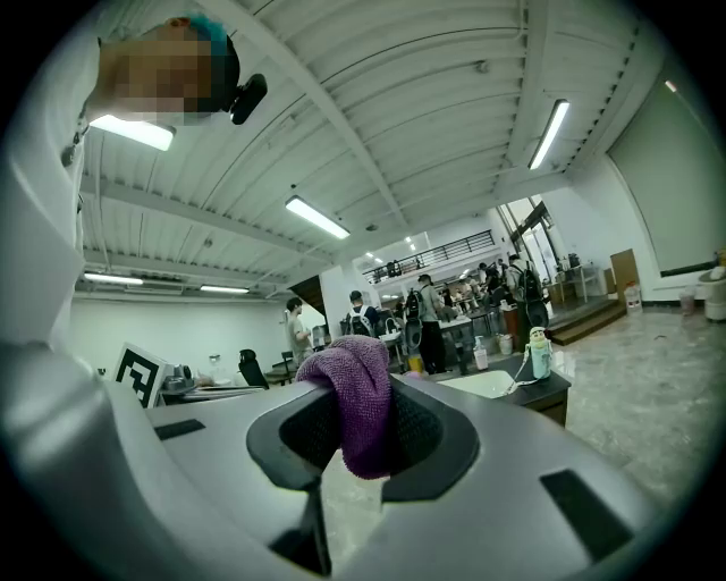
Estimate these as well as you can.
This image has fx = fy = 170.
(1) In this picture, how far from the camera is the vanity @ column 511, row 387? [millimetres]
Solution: About 545 mm.
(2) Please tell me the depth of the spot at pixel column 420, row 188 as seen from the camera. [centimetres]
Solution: About 236.3 cm.
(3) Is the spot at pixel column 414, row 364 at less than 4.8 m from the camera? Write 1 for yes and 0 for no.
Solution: 1
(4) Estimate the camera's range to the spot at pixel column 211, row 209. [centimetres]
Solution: About 161.4 cm.
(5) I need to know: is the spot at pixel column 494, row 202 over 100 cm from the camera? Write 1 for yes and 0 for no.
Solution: 1
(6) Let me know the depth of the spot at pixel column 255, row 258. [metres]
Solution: About 3.135 m.
